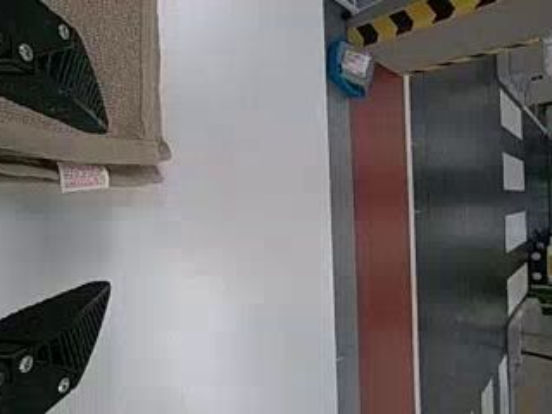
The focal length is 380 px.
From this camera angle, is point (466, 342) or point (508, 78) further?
point (508, 78)

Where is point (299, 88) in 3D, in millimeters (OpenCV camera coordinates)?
(25, -129, 410)

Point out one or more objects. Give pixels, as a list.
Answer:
- label (83,176)

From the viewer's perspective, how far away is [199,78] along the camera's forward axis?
1.008ft

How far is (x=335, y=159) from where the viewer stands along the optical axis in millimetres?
2031

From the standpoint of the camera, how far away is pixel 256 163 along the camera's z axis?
14.03 inches

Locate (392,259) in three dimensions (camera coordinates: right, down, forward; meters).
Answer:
(0.783, 0.356, 2.600)

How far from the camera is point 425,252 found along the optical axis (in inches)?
121.78

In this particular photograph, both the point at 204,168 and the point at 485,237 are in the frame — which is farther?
the point at 485,237

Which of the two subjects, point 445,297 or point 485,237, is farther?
point 485,237

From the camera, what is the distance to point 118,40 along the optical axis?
0.239 m

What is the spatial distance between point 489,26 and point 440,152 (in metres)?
1.554

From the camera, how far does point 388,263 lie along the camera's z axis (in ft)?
8.359

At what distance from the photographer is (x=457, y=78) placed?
4.026 meters

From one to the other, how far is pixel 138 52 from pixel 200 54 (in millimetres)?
73

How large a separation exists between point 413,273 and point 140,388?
2.868 metres

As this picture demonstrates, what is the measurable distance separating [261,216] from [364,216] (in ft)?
6.592

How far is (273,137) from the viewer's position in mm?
376
